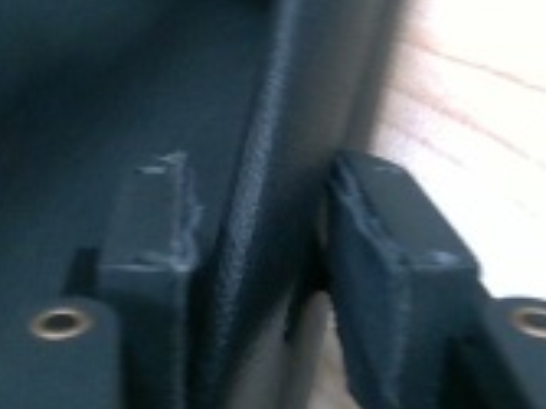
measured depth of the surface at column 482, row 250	13.5 cm
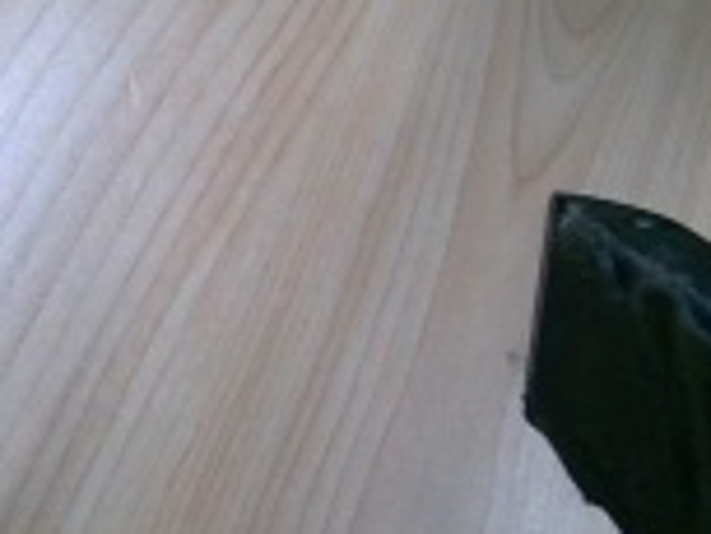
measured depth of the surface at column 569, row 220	10.4 cm
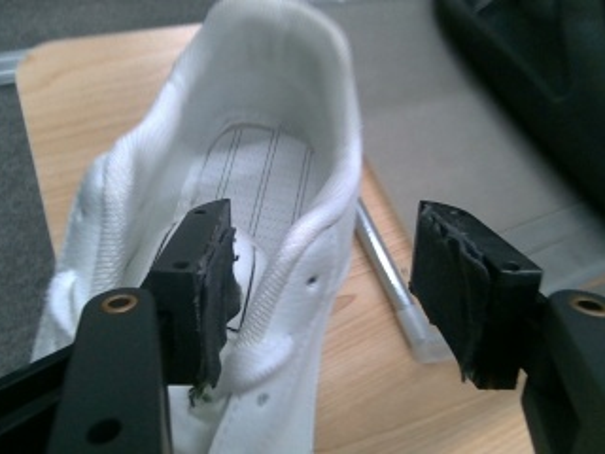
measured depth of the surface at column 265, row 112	21.2 cm
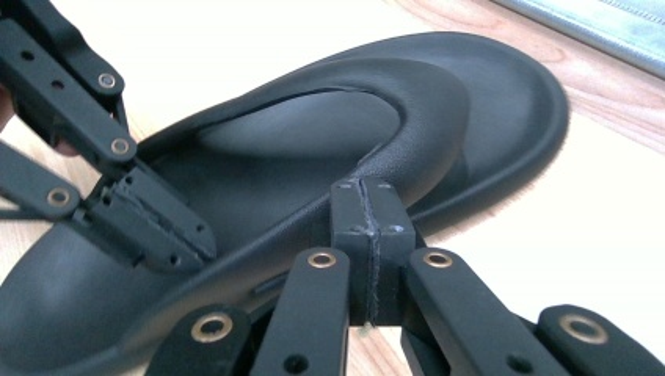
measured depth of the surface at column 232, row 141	17.2 cm
